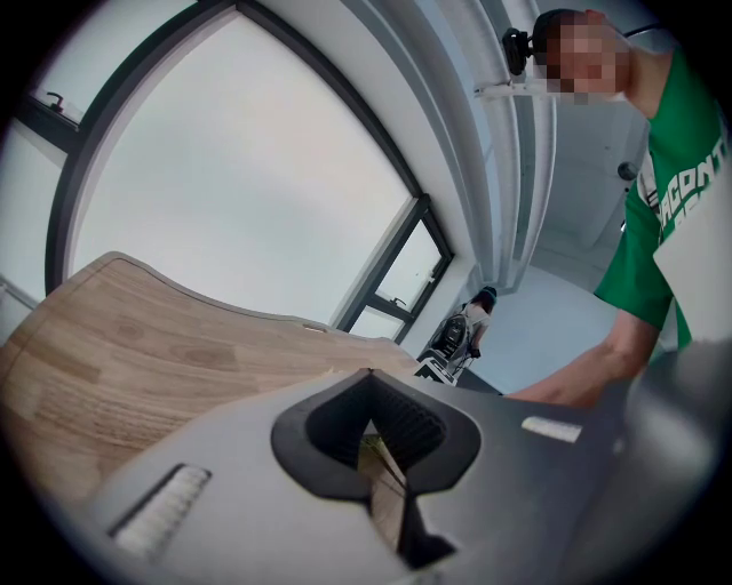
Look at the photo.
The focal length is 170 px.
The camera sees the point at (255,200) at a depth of 64.4 centimeters.
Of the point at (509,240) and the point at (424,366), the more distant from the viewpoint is the point at (509,240).
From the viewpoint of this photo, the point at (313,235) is 89.7 centimeters away.
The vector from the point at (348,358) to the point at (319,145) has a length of 98.0 centimeters.
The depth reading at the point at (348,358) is 59.6 centimeters.
